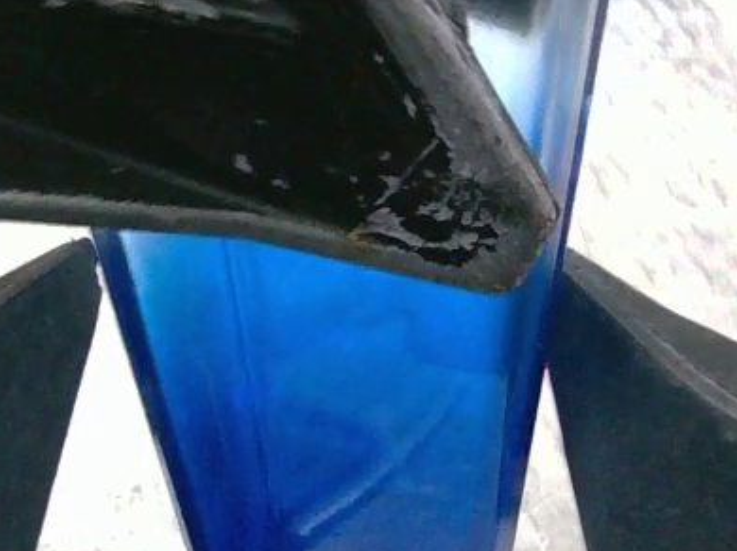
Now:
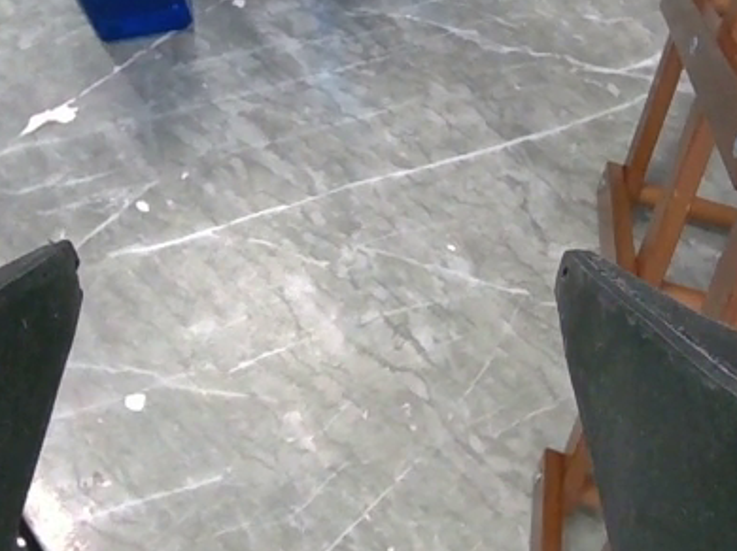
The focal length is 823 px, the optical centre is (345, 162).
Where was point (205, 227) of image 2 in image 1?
hidden
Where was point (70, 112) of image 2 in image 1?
hidden
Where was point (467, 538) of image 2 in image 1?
out of view
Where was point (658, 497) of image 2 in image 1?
on the gripper
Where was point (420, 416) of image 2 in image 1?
out of view
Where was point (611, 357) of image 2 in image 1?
on the gripper
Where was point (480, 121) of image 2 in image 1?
out of view
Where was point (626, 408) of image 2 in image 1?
on the gripper
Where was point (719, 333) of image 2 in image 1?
on the gripper
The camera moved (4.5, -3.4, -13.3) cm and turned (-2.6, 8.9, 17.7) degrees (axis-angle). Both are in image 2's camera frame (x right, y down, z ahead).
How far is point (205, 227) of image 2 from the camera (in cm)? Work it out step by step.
Match in image 1: hidden, so can't triangulate
Depth ≈ 45.2 cm
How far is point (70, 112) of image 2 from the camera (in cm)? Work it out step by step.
Match in image 1: hidden, so can't triangulate
Depth ≈ 48.6 cm
